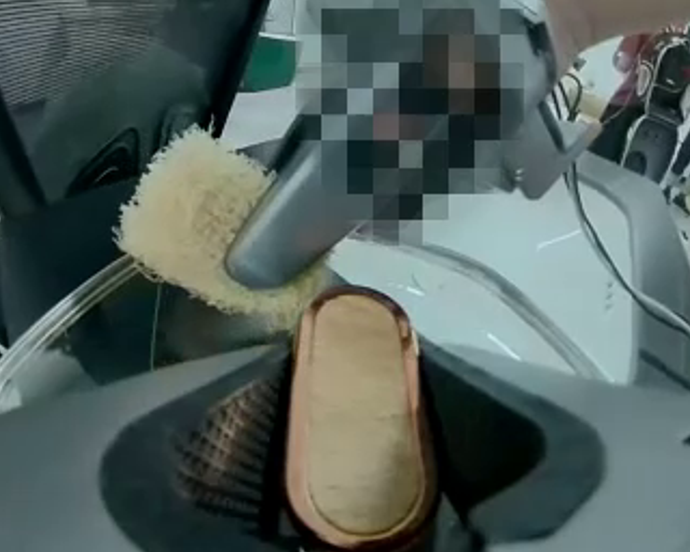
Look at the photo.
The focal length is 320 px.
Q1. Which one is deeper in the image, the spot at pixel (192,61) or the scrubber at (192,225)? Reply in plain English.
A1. Probably the spot at pixel (192,61).

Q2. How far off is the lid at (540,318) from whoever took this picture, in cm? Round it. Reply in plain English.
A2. About 20 cm from the camera.

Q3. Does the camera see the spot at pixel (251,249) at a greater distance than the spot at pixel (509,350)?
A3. no

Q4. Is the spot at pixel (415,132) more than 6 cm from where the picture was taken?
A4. yes

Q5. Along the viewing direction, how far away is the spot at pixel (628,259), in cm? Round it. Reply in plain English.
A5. I'd estimate 28 cm.

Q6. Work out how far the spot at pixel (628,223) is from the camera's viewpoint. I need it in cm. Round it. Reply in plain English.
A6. It's roughly 34 cm from the lens.

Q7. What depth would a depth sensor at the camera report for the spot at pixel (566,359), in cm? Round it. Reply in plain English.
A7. The camera is 18 cm from the spot at pixel (566,359).

